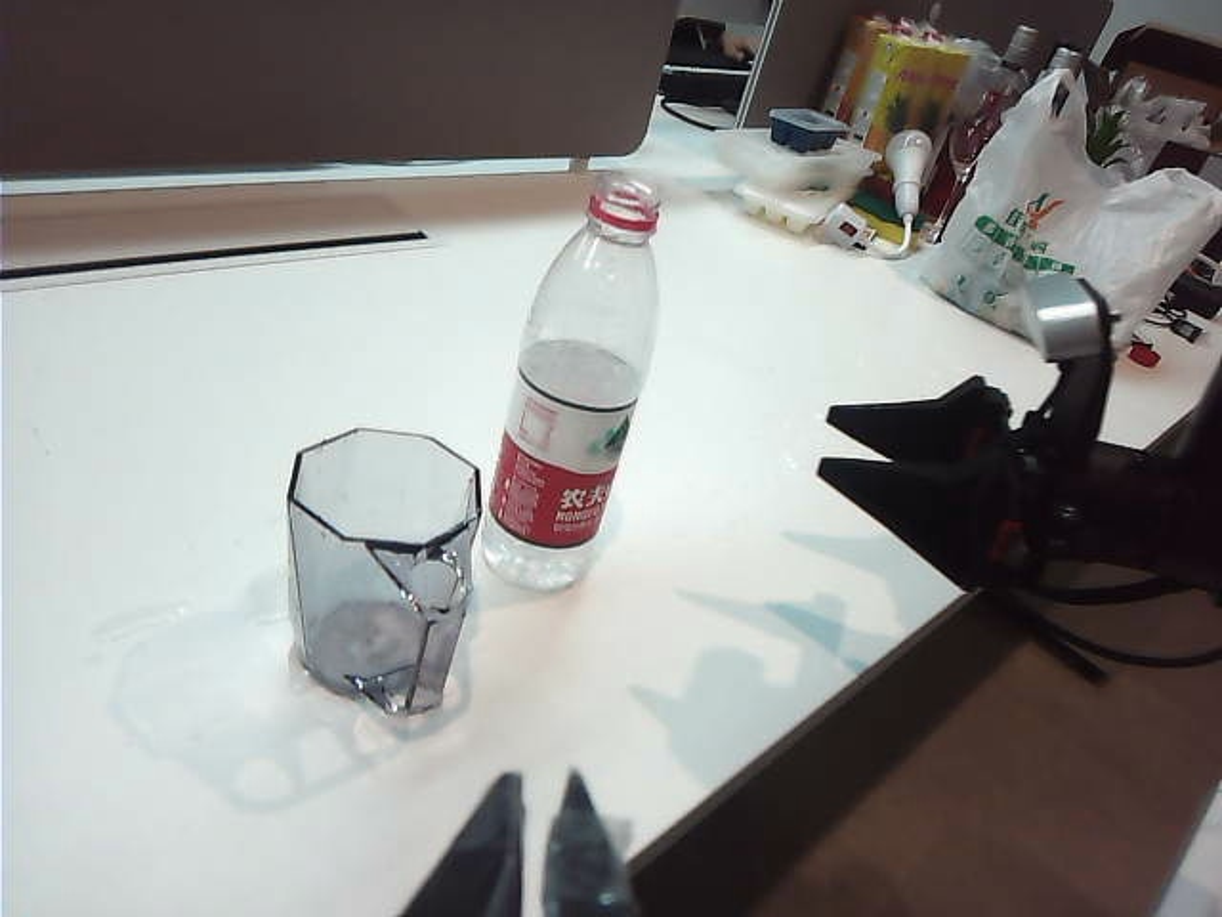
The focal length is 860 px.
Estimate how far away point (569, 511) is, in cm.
45.4
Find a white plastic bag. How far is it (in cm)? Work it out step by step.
Position in the image: (1041, 211)
Edges: (978, 164), (1155, 300)
Size in pixels = √((1155 - 978)² + (300 - 164)²) = 223 px
Physical size ≈ 25.3 cm
Distance from the camera = focal length · physical size / size in pixels = 860 · 25.3 / 223 = 97.6 cm
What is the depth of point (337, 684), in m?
0.393
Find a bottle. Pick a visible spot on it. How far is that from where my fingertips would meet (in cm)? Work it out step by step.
Where the fingertips would meet: at (542, 808), depth ≈ 9.5 cm
Bottle: at (587, 335), depth ≈ 39.9 cm
Forward = object depth - fingertip depth = 39.9 - 9.5 = 30.4 cm
Right of the fingertips ≈ -0.9 cm
Down from the fingertips ≈ -9.6 cm
Total distance = √(forward² + right² + down²) = √(30.4² + (-0.9)² + (-9.6)²) = 31.9 cm
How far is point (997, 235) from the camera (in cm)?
101.2
